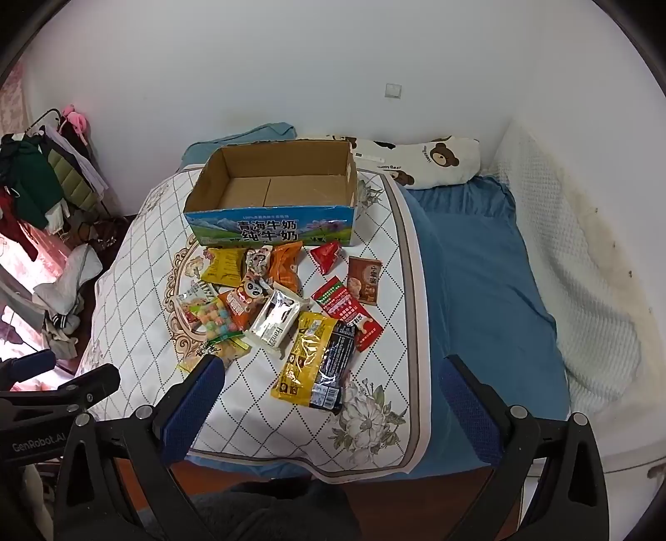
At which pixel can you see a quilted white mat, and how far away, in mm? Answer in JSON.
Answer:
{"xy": [137, 266], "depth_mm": 499}

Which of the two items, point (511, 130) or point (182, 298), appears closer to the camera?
point (182, 298)

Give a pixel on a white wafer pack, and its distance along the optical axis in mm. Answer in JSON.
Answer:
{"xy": [277, 318], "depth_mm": 465}

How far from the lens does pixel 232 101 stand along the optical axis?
47.31 inches

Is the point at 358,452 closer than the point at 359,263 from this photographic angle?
Yes

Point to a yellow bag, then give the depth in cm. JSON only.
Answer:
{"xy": [223, 264], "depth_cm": 49.8}

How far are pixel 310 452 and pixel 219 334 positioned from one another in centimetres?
28.3

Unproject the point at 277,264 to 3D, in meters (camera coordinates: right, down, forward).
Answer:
(-0.112, -0.032, 0.507)

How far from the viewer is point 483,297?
0.931 metres

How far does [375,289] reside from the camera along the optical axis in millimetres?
528

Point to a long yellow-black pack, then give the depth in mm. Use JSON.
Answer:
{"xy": [312, 362], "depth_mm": 429}

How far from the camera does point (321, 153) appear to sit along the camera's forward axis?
61.1 cm

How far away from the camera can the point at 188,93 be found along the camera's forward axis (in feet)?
3.590

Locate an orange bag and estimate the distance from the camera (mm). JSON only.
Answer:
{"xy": [285, 262], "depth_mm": 505}

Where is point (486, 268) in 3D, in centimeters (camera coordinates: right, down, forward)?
(68.1, -5.5, 100.2)

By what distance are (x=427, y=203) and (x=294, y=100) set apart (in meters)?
0.969

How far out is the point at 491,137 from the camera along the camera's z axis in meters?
1.238

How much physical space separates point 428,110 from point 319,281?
1326 mm

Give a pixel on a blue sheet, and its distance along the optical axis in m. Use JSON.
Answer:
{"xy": [479, 271], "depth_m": 0.999}

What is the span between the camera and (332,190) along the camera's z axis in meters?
0.652

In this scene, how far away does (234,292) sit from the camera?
1.552 ft

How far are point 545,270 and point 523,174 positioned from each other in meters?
0.546

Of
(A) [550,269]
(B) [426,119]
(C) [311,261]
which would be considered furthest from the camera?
(B) [426,119]
